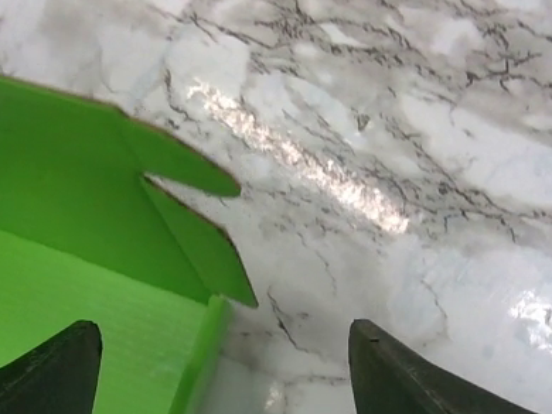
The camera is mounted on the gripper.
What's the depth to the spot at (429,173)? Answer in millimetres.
That's 216 millimetres.
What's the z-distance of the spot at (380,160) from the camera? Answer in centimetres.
Roughly 22.2 centimetres from the viewpoint.
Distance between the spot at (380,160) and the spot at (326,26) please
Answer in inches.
Close to 2.5 inches.
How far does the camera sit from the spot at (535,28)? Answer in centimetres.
21.6 centimetres or so.
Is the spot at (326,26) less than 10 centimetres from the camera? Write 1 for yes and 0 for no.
0
